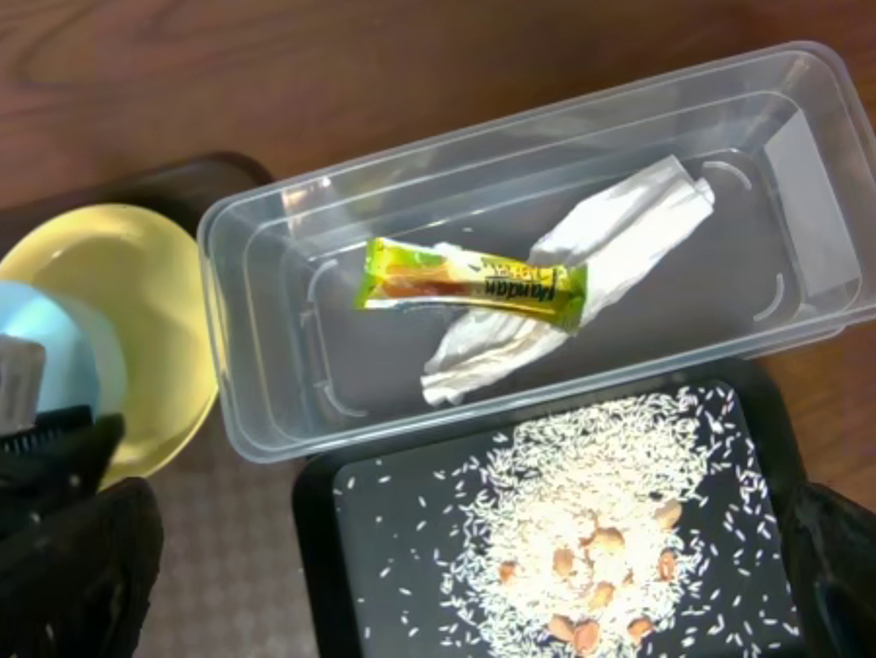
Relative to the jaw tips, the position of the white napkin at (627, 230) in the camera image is higher.
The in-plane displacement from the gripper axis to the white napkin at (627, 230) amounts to 9 cm right and 4 cm down.
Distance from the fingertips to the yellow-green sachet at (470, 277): 28 cm.
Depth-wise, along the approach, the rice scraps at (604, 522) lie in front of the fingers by 20 cm.
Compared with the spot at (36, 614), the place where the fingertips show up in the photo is higher.
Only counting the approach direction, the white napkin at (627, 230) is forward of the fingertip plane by 27 cm.
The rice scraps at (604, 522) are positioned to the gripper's right.
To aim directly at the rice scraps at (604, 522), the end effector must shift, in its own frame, down.
